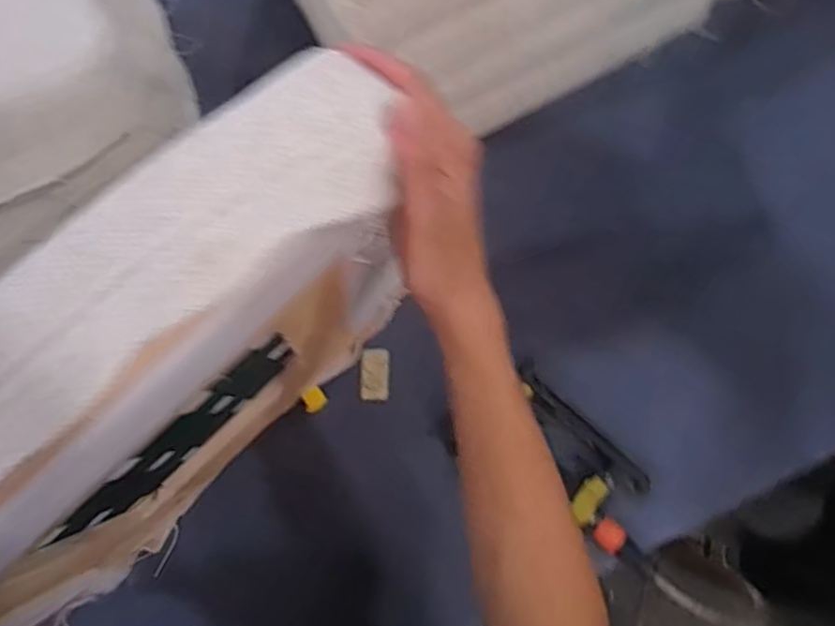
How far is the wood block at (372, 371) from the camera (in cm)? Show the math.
Opposite edges: (375, 347), (374, 402)
Physical size ≈ 6.4 cm
Size in the image = √((375 - 374)² + (402 - 347)²) = 55 px
Focal length ≈ 690 px
Distance = focal length · physical size / size in the image = 690 · 6.4 / 55 = 80.3 cm
